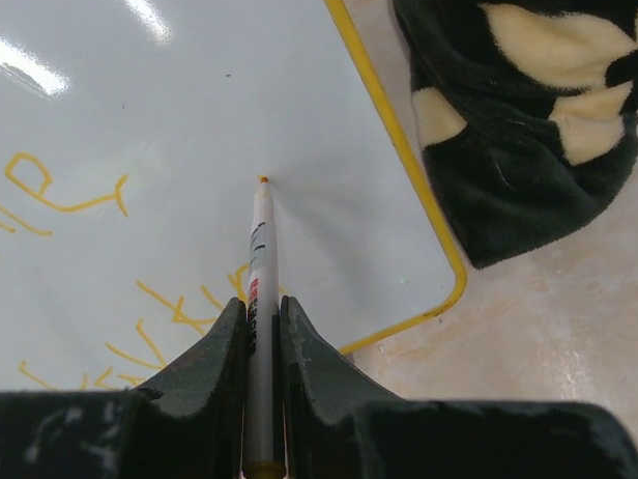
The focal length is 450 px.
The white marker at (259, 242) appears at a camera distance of 0.17 metres.
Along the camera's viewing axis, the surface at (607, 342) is 0.27 metres out.
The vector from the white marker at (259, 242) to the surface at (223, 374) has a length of 0.09 metres.
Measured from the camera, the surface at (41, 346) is 0.25 metres away.
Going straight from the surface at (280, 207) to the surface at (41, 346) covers 0.17 metres.
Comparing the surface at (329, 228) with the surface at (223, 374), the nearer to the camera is the surface at (223, 374).
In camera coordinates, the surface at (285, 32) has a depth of 0.17 metres.
